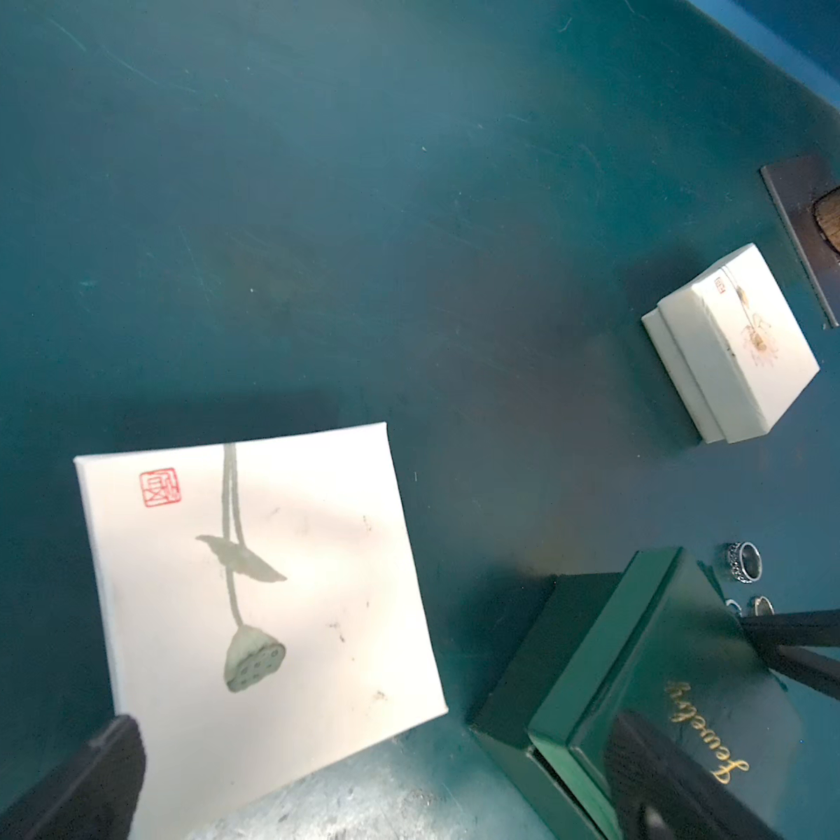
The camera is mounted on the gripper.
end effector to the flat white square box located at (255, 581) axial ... 3 cm
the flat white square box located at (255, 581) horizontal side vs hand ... left
